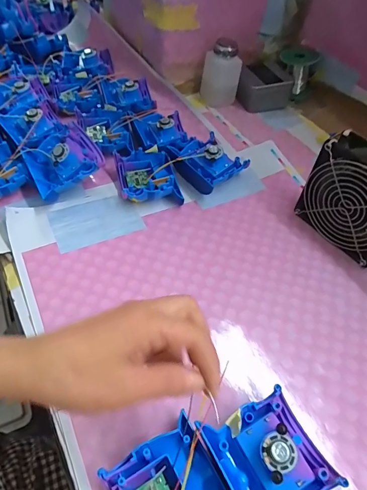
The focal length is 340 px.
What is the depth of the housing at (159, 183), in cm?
47.1
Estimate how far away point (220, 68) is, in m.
0.584
